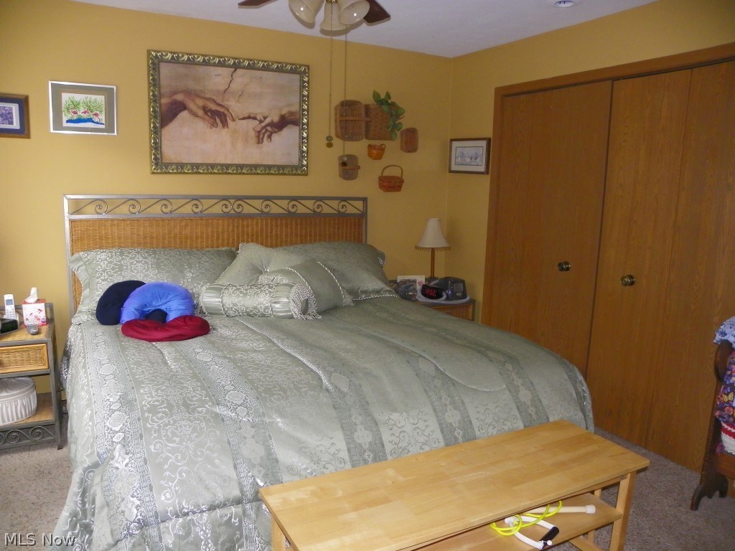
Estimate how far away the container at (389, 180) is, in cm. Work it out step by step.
Edges: (391, 164), (391, 192)
Physical size ≈ 21.1 cm
Size in pixels = 192 − 164 = 28 px
Focal length ≈ 550 px
Depth = focal length × physical size / size in pixels = 550 × 21.1 / 28 = 414.5 cm
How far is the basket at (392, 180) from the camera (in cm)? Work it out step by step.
Edges: (390, 164), (390, 192)
Physical size ≈ 21.2 cm
Size in pixels = 192 − 164 = 28 px
Depth = focal length × physical size / size in pixels = 550 × 21.2 / 28 = 416.4 cm
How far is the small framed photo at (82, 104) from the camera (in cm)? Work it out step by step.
Edges: (49, 107), (117, 107)
Physical size ≈ 38.6 cm
Size in pixels = 117 − 49 = 68 px
Depth = focal length × physical size / size in pixels = 550 × 38.6 / 68 = 312.2 cm
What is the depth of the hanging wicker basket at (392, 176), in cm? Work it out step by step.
Edges: (390, 164), (390, 192)
Physical size ≈ 21.2 cm
Size in pixels = 192 − 164 = 28 px
Depth = focal length × physical size / size in pixels = 550 × 21.2 / 28 = 416.4 cm
